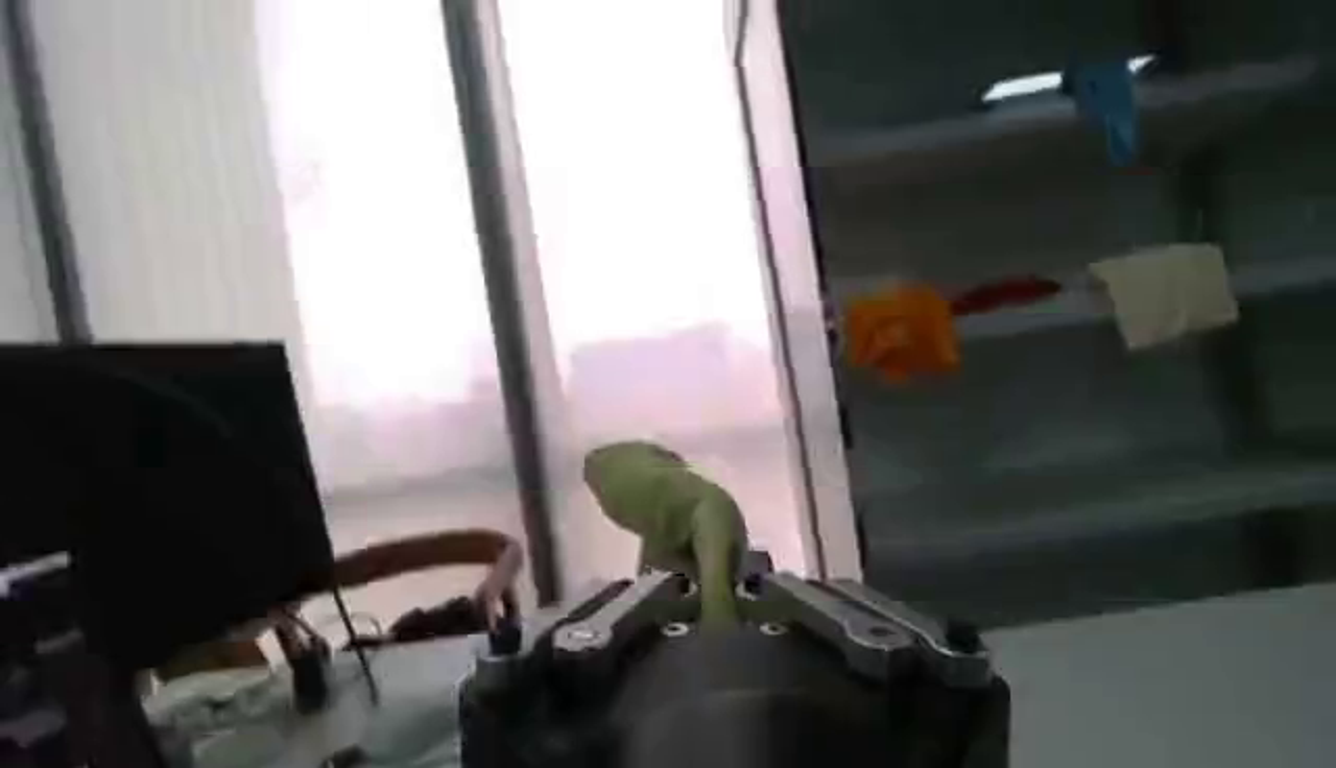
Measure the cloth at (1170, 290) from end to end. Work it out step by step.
Physical size ≈ 19.3 cm
Edge pixels: (1116, 306), (1229, 275)
Size in the image = √((1229 - 1116)² + (306 - 275)²) = 117 px
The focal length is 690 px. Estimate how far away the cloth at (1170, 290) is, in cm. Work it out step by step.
Depth = focal length · physical size / size in the image = 690 · 19.3 / 117 = 113.8 cm
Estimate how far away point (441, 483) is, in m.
1.842
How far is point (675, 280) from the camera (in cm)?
175.7
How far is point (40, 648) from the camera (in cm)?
46.6
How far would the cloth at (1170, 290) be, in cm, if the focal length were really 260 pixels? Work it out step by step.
Depth = focal length · physical size / size in the image = 260 · 19.3 / 117 = 42.9 cm
